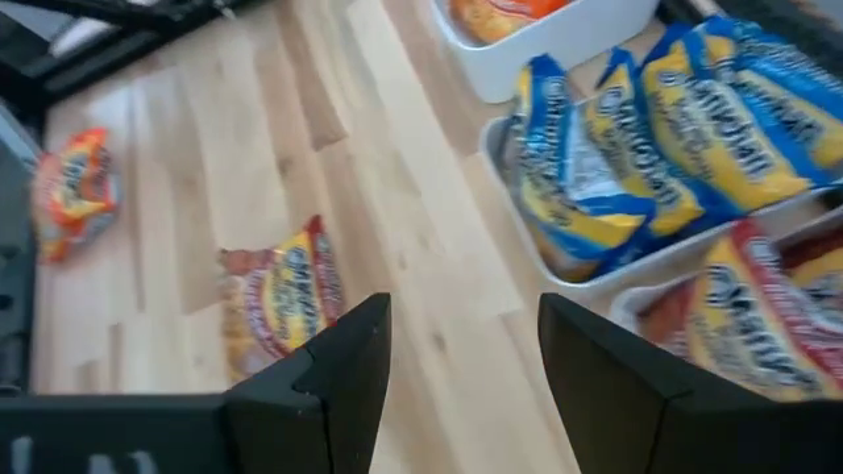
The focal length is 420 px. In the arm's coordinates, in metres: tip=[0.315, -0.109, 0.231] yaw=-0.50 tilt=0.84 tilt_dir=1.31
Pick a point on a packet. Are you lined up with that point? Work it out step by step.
Packet: pixel (279, 289)
Spot straight below the gripper: (522, 395)
Error right in the picture ≈ -0.191 m
Error up in the picture ≈ 0.085 m
Picture right, in the arm's axes = (cos(yaw), sin(yaw)) = (cos(-0.50), sin(-0.50)) = (0.878, -0.479)
Picture up, in the arm's axes = (-sin(yaw), cos(yaw)) = (0.479, 0.878)
Move = error right * picture right + error up * picture up = -0.191 * (0.878, -0.479) + 0.085 * (0.479, 0.878) = (-0.127, 0.166) m
Goal = tip + move = (0.315, -0.109) + (-0.127, 0.166) = (0.188, 0.057) m
Distance to move = sqrt((-0.127)^2 + 0.166^2) = 0.209 m
Lined up (within 0.02 m)? 0.209 >= 0.02, so no
